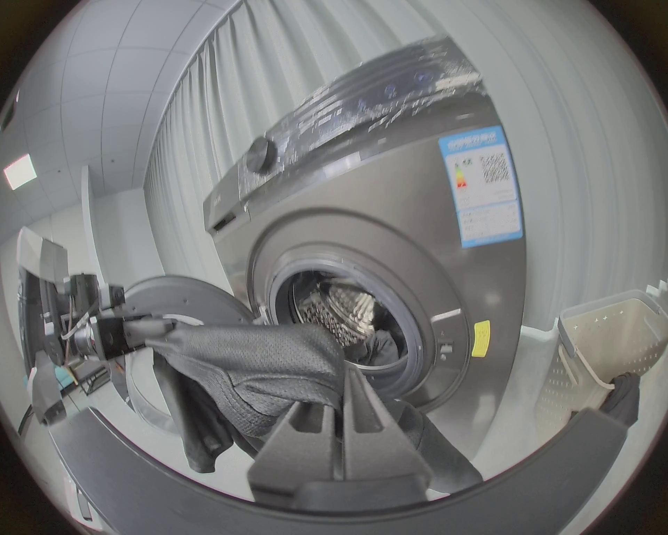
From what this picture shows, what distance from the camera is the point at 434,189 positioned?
160mm

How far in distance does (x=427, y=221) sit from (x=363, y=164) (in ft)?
0.306

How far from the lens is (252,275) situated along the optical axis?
1.275 ft

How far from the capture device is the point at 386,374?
0.362 m

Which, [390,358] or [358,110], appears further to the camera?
[390,358]

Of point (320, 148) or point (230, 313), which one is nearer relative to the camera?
point (320, 148)

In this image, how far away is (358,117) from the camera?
0.524ft

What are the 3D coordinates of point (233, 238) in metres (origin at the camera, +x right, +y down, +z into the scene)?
(-0.220, -0.062, 0.364)

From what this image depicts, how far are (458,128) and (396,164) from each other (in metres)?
0.074

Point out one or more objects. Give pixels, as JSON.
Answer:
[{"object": "dark cloth", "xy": [622, 397]}]

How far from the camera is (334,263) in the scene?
25.9 cm

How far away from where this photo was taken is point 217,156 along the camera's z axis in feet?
3.393

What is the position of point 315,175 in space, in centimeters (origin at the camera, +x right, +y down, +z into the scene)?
(-2.4, -11.8, 21.6)

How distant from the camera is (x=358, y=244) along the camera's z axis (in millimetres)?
237

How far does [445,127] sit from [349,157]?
10.7cm

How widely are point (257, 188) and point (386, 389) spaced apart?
0.432 meters

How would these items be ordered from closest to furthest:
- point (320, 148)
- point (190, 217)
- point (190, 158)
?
1. point (320, 148)
2. point (190, 158)
3. point (190, 217)

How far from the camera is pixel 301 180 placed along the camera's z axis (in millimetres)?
229
